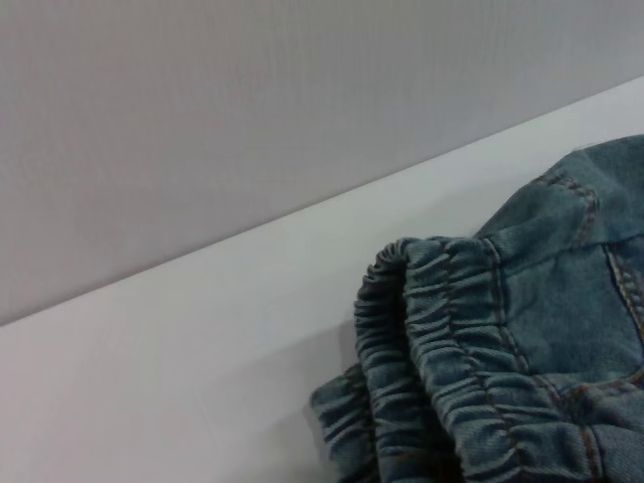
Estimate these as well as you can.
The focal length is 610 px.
i need the depth for pixel (593, 74)
Answer:
Approximately 0.418 m.
Of pixel (304, 190) and pixel (137, 72), which lies nearer to the camera?
Answer:
Pixel (137, 72).
Quick sanity check: pixel (429, 177) more than 0.24 m out from the camera? (yes/no)
Answer:
Yes.
Is the camera more than 0.2 m away from pixel (84, 64)? (yes/no)
Answer:
Yes.
In this picture, how far from the camera is pixel (146, 208)?
Answer:
Approximately 0.327 m.
